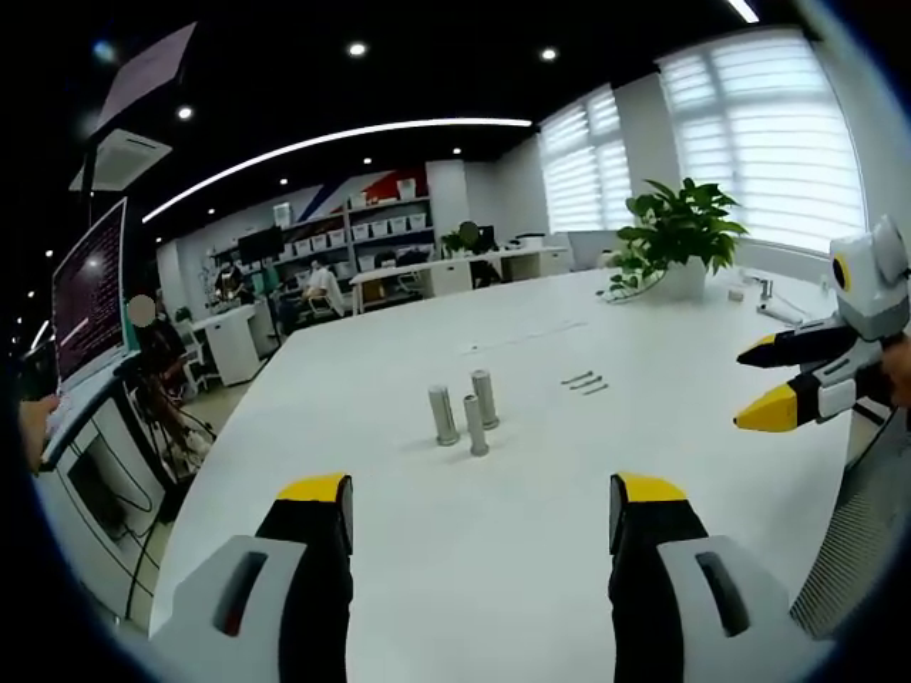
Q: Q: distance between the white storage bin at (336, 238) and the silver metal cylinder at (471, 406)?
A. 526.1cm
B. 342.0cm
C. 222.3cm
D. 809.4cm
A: A
